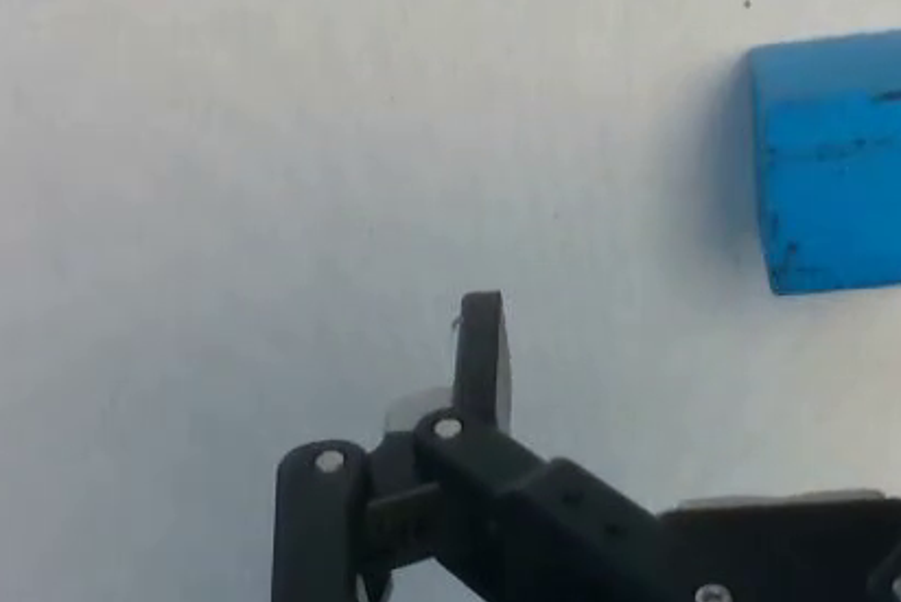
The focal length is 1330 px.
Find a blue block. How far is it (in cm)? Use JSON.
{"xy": [864, 154], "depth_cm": 30.8}
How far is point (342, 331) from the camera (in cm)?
40.1
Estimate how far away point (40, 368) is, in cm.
41.6
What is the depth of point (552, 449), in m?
0.41
